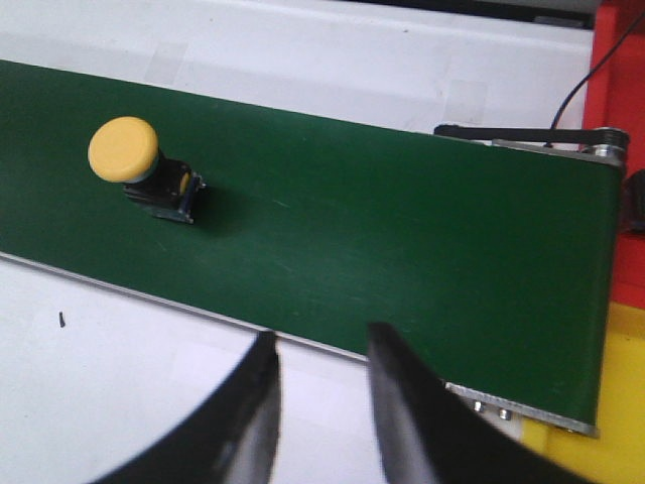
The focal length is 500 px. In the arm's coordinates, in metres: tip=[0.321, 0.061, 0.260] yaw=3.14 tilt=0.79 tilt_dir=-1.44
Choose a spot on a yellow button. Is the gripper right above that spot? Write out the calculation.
Yellow button: pixel (124, 146)
Going straight down, the gripper lands at: (374, 417)
Offset right in the picture ≈ -0.119 m
Offset up in the picture ≈ 0.133 m
Picture right, in the arm's axes = (cos(yaw), sin(yaw)) = (cos(3.14), sin(3.14)) = (-1.000, 0.002)
Picture up, in the arm's axes = (-sin(yaw), cos(yaw)) = (-0.002, -1.000)
Move = offset right * picture right + offset up * picture up = -0.119 * (-1.000, 0.002) + 0.133 * (-0.002, -1.000) = (0.119, -0.133) m
Goal = tip + move = (0.321, 0.061) + (0.119, -0.133) = (0.440, -0.072) m
Length of the move = sqrt(0.119^2 + (-0.133)^2) = 0.178 m
Lined up (within 0.02 m)? 0.178 >= 0.02, so no
